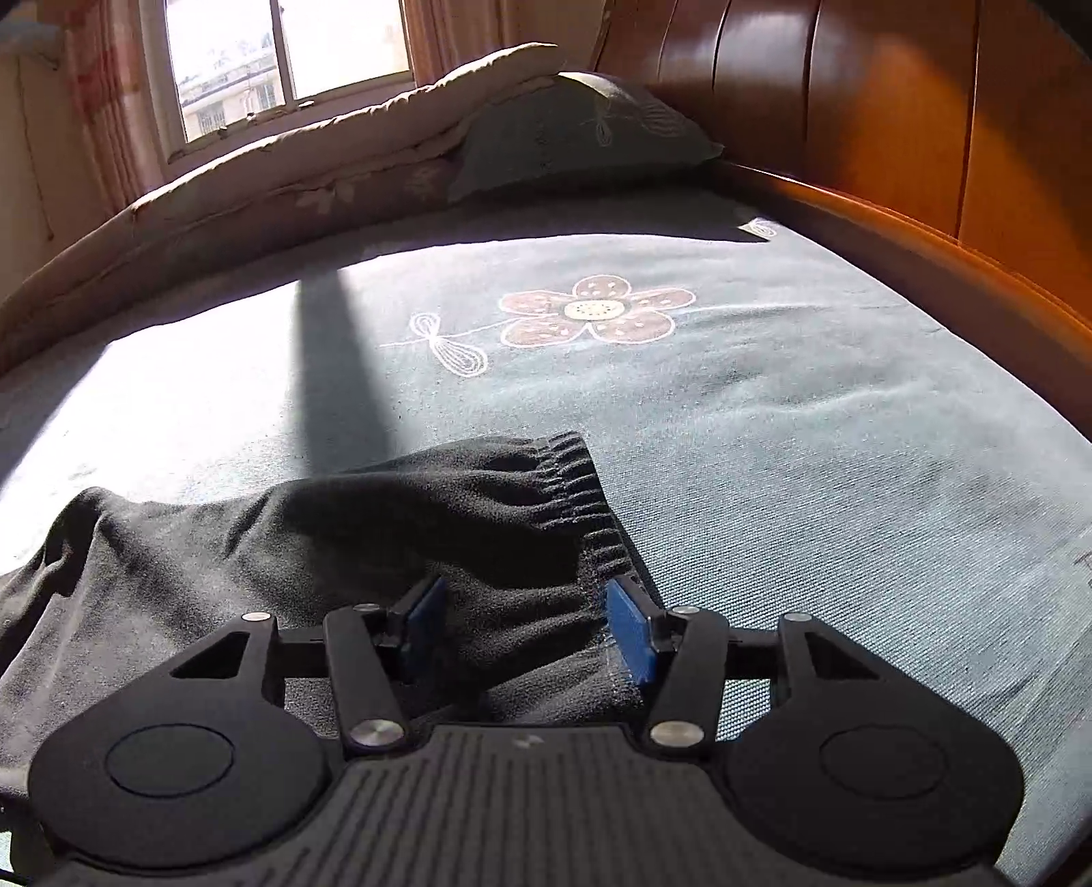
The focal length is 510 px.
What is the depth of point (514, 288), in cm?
39.4
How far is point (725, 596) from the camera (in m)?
0.158
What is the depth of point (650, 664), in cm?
8.2
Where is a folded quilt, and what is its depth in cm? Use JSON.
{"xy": [307, 178], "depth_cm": 67.1}
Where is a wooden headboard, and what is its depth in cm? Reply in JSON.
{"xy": [887, 102], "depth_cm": 27.6}
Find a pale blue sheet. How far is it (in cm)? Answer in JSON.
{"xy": [784, 444], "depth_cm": 21.0}
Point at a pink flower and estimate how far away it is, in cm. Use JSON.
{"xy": [597, 311], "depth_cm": 34.5}
